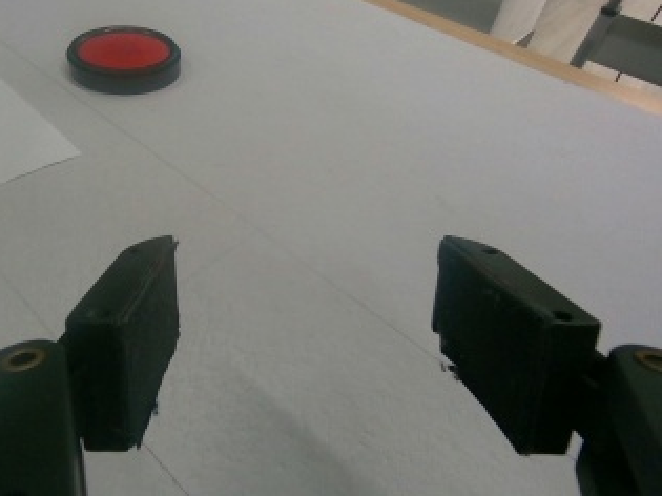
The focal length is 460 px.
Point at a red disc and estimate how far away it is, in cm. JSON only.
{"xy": [114, 49], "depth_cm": 28.4}
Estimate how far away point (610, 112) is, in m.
0.316
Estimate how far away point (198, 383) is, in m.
0.151
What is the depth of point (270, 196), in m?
0.221
